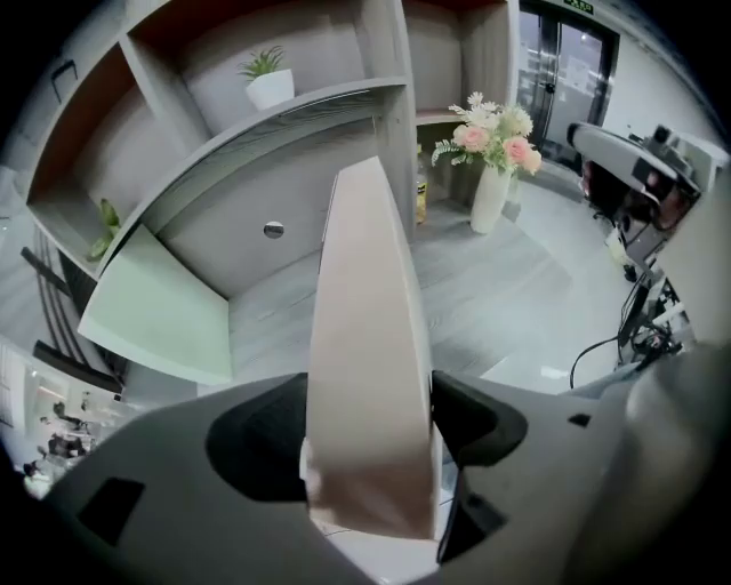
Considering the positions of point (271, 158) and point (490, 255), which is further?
point (490, 255)

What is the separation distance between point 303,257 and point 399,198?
0.302 metres

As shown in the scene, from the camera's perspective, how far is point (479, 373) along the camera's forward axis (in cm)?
25.3

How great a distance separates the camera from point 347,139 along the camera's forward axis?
28.5cm

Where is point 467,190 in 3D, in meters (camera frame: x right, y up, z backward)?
(0.296, 0.303, -0.432)

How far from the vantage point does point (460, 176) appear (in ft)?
1.381

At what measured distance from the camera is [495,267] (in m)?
0.349

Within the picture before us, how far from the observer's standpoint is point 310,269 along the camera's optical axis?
44.0 cm

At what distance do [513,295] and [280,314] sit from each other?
1.731 feet

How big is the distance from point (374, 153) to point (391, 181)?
75 mm

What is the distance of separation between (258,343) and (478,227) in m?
0.618

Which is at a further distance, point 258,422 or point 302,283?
point 302,283

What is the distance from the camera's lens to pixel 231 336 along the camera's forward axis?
0.370 meters

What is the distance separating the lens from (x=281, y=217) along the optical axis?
0.357m

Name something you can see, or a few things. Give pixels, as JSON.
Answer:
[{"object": "beige board", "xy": [363, 287]}]

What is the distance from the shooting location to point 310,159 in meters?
0.288

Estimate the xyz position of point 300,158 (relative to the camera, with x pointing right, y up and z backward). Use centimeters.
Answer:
(-13.5, 26.3, -27.8)
